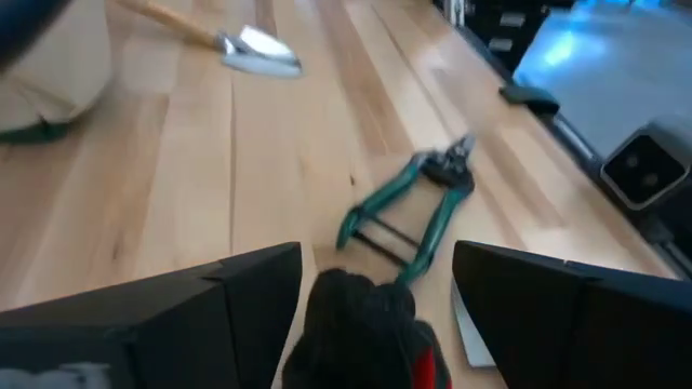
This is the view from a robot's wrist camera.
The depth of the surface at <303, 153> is 9.6 inches.
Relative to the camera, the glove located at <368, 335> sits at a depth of 4.4 inches.
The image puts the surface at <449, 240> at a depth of 8.5 inches.
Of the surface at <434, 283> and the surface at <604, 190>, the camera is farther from the surface at <604, 190>.
